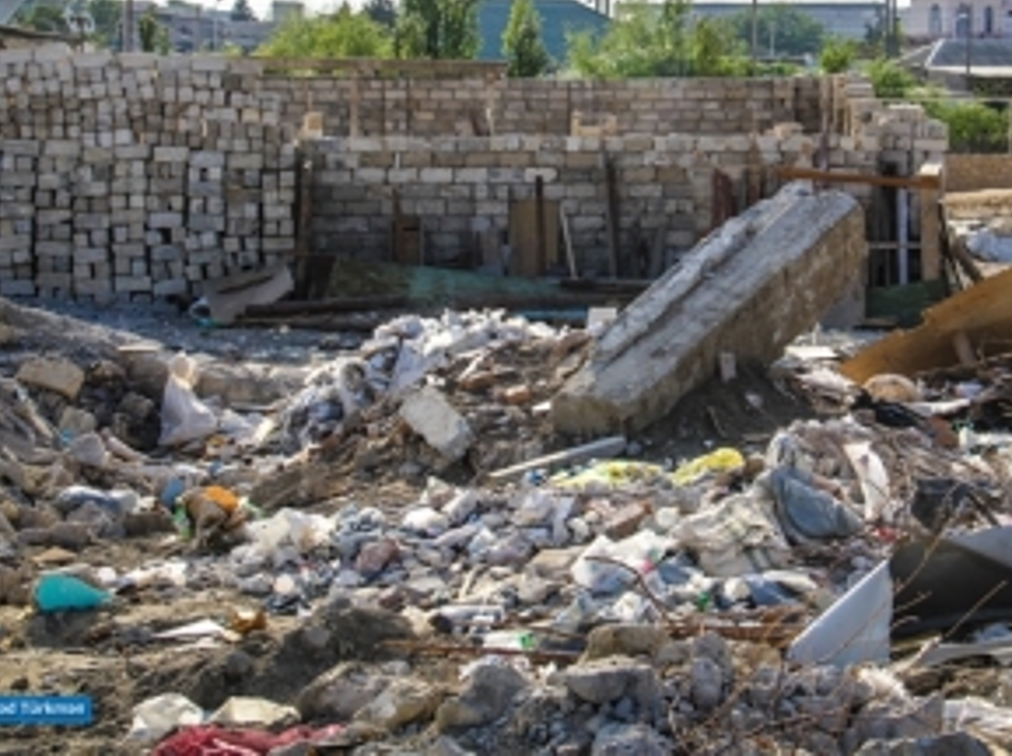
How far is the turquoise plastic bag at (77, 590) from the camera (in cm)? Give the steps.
Edges: (33, 602), (112, 596)
Physical size ≈ 30.9 cm
Size in the image = √((112 − 33)² + (602 − 596)²) = 79 px
Focal length ≈ 1750 px
Distance from the camera = focal length × physical size ÷ size in the image = 1750 × 30.9 ÷ 79 = 684.5 cm
